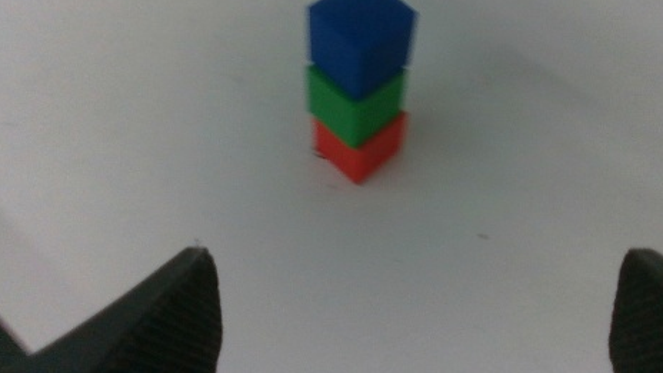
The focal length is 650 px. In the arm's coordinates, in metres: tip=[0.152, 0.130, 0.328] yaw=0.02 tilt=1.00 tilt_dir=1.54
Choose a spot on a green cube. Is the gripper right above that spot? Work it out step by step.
Green cube: pixel (353, 119)
Spot straight below the gripper: below the image
Gap right in the image ≈ -0.007 m
Gap up in the image ≈ 0.218 m
Image right, in the arm's axes = (cos(yaw), sin(yaw)) = (cos(0.02), sin(0.02)) = (1.000, 0.020)
Image up, in the arm's axes = (-sin(yaw), cos(yaw)) = (-0.020, 1.000)
Move = gap right × image right + gap up × image up = -0.007 × (1.000, 0.020) + 0.218 × (-0.020, 1.000) = (-0.011, 0.218) m
Goal = tip + move = (0.152, 0.130) + (-0.011, 0.218) = (0.141, 0.348) m
Length of the move = √((-0.011)² + 0.218²) = 0.218 m
Lined up (within 0.02 m)? 0.218 ≥ 0.02, so no
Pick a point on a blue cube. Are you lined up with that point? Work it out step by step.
Blue cube: pixel (362, 20)
Spot straight below the gripper: below the image
Gap right in the image ≈ -0.005 m
Gap up in the image ≈ 0.241 m
Image right, in the arm's axes = (cos(yaw), sin(yaw)) = (cos(0.02), sin(0.02)) = (1.000, 0.020)
Image up, in the arm's axes = (-sin(yaw), cos(yaw)) = (-0.020, 1.000)
Move = gap right × image right + gap up × image up = -0.005 × (1.000, 0.020) + 0.241 × (-0.020, 1.000) = (-0.010, 0.241) m
Goal = tip + move = (0.152, 0.130) + (-0.010, 0.241) = (0.142, 0.371) m
Length of the move = √((-0.010)² + 0.241²) = 0.241 m
Lined up (within 0.02 m)? 0.241 ≥ 0.02, so no
